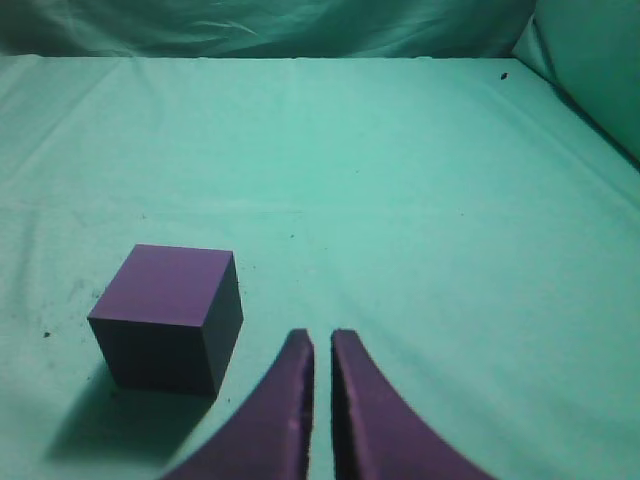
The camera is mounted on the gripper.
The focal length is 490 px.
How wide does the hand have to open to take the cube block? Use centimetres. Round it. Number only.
8

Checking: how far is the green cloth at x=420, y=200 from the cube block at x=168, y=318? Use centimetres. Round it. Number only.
23

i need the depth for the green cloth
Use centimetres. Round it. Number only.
39

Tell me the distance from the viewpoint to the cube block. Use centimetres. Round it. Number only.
22

